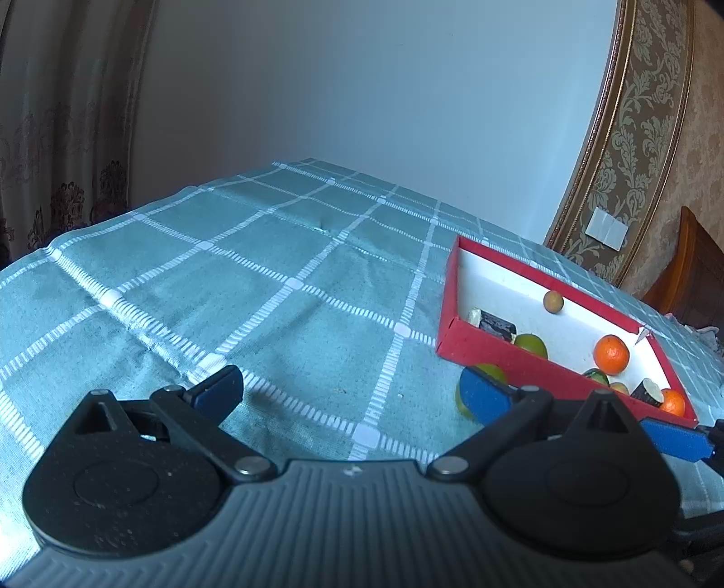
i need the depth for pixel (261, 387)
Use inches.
Estimated at 6 inches.
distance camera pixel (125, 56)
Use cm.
Pixel (125, 56) sits about 58 centimeters away.
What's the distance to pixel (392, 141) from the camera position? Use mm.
Maybe 793 millimeters.
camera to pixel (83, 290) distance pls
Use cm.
18 centimeters or so.
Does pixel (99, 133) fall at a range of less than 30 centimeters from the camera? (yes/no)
No.
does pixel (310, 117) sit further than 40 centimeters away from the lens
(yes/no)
Yes.
